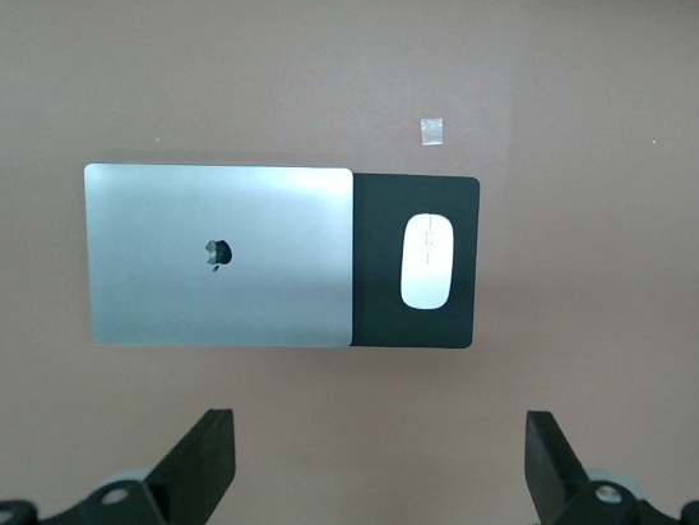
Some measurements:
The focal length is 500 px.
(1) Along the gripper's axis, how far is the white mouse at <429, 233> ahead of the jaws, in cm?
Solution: 42.4
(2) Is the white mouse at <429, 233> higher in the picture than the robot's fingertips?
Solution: yes
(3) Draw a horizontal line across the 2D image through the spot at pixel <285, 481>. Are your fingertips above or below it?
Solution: above
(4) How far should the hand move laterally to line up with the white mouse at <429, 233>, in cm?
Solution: right: 3.0
